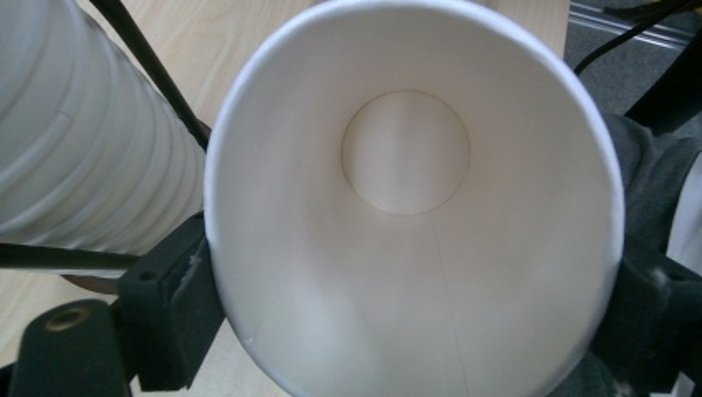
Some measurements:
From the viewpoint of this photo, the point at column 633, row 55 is 108.5cm away.
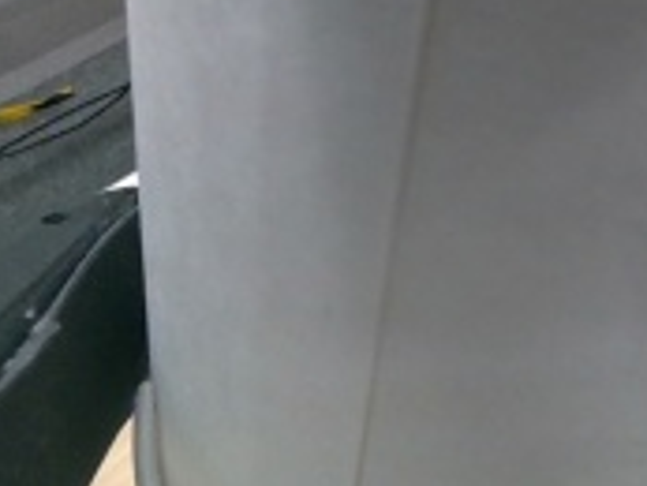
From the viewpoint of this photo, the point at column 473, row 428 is 5.5cm away.
